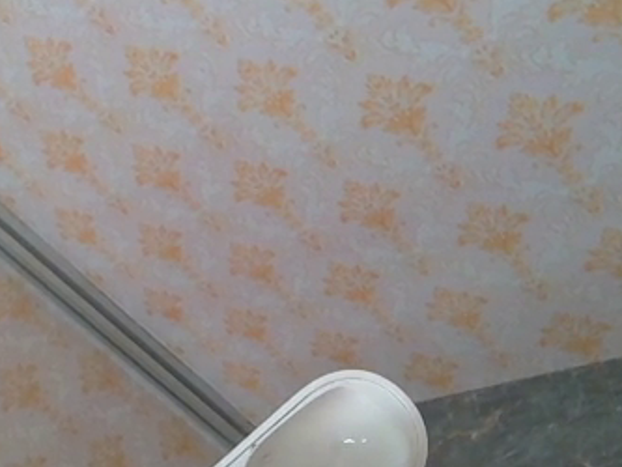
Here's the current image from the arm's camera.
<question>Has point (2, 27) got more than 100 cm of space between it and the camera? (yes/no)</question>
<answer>no</answer>
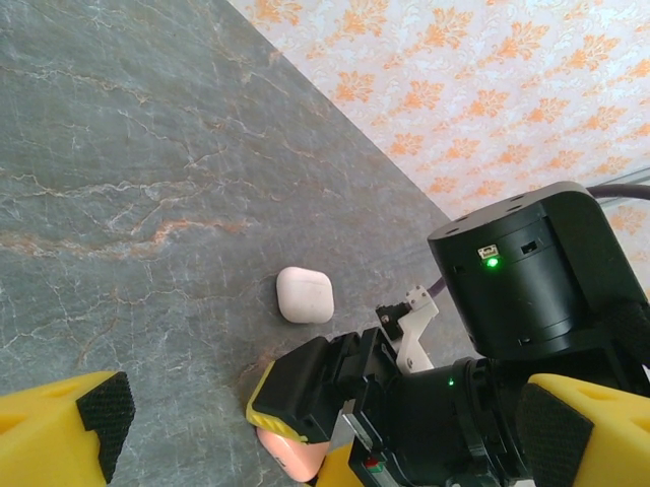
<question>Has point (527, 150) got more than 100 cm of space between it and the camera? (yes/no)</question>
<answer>no</answer>
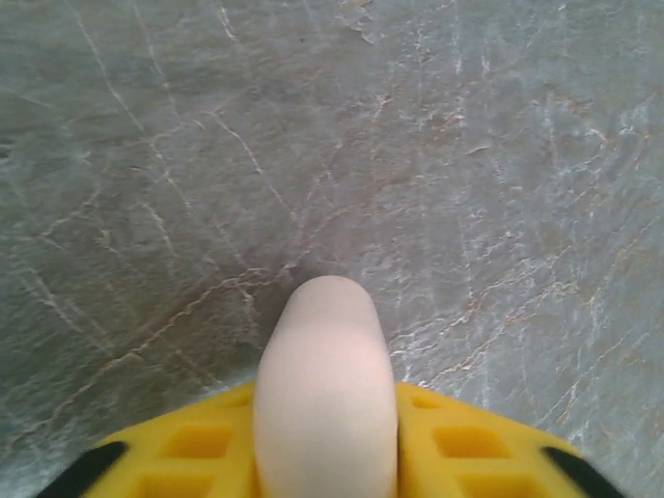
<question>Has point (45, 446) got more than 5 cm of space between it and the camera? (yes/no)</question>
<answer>yes</answer>
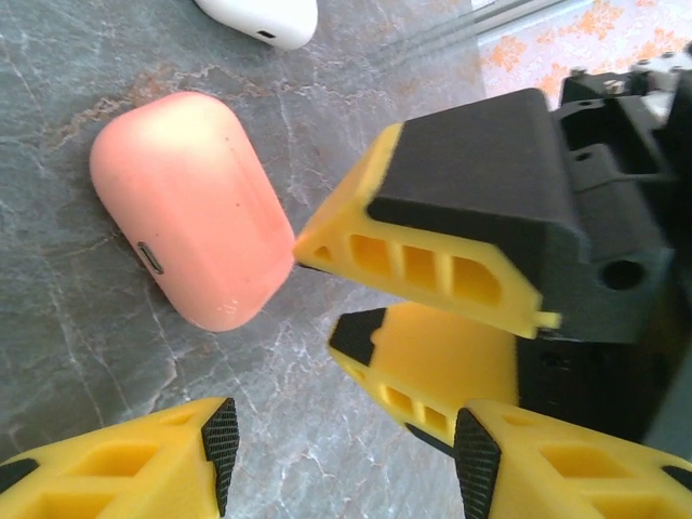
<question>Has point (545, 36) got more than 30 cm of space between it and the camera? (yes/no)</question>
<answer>yes</answer>
